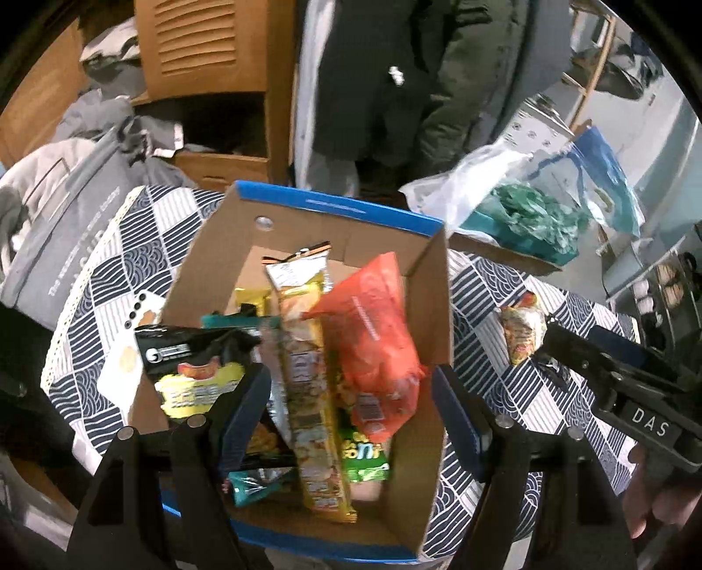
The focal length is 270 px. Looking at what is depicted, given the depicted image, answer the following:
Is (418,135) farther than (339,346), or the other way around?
(418,135)

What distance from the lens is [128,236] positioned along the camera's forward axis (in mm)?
312

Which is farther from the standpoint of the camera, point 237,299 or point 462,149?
point 462,149

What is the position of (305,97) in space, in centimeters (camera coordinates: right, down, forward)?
(-9.1, -41.3, 44.4)

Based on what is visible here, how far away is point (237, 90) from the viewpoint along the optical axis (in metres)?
0.441

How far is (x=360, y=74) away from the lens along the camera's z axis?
0.344 m

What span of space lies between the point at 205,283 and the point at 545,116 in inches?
31.19

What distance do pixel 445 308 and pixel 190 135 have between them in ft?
2.910

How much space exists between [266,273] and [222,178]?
0.567 meters

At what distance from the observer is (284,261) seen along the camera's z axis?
283mm

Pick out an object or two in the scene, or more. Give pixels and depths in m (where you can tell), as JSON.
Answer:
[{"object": "white phone", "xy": [127, 346], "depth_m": 0.250}, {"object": "grey bag", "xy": [57, 219]}, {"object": "yellow-red pack", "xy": [521, 329], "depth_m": 0.296}, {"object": "orange-red bag", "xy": [377, 324], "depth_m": 0.199}]

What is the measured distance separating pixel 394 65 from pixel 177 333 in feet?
1.672

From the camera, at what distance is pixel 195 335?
14.1 centimetres

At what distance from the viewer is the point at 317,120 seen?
1.442 feet

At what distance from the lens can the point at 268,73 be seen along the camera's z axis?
0.410 metres

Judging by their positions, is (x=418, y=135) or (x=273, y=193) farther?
(x=418, y=135)

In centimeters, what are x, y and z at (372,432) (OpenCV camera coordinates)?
(1.8, 11.0, 19.5)

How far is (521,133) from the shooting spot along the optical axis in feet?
1.640
